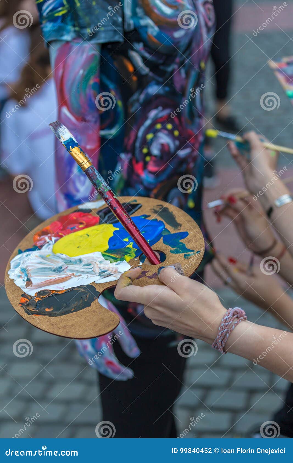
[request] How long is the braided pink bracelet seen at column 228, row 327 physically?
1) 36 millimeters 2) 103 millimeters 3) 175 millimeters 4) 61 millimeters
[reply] 4) 61 millimeters
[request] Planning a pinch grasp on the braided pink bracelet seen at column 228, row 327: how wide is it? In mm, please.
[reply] 18 millimeters
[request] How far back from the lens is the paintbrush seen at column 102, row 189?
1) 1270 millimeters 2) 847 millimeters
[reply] 2) 847 millimeters
